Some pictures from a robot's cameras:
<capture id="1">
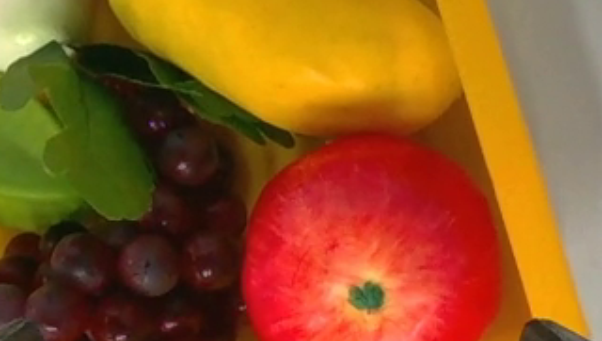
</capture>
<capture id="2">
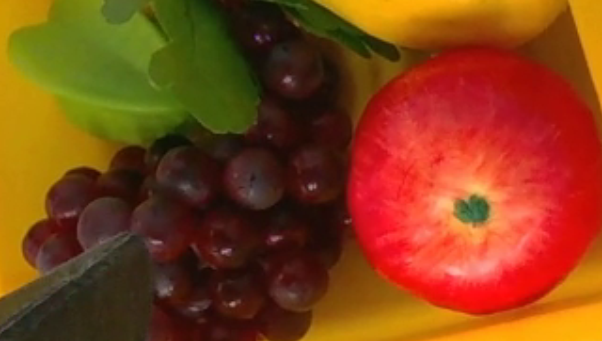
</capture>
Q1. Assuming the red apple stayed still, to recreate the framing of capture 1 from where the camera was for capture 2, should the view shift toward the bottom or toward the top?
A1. toward the top

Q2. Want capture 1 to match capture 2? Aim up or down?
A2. down

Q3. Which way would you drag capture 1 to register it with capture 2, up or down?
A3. up

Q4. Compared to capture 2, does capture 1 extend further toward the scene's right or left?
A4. right

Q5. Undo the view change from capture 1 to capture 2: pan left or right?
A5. right

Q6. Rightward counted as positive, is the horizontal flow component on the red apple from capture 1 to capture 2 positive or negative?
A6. positive

